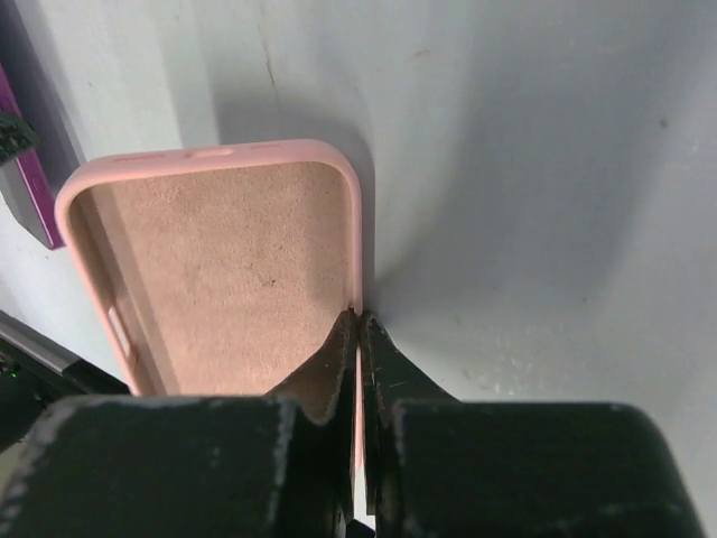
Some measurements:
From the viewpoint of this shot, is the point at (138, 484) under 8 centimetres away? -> Yep.
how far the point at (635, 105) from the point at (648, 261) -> 3.3 centimetres.
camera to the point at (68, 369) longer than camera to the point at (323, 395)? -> Yep.
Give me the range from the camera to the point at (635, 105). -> 8.3 centimetres.
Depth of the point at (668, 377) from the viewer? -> 10.5 centimetres.
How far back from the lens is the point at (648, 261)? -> 9.5 centimetres.
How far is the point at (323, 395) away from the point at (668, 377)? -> 8.5 centimetres.
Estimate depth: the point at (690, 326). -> 9.7 centimetres.
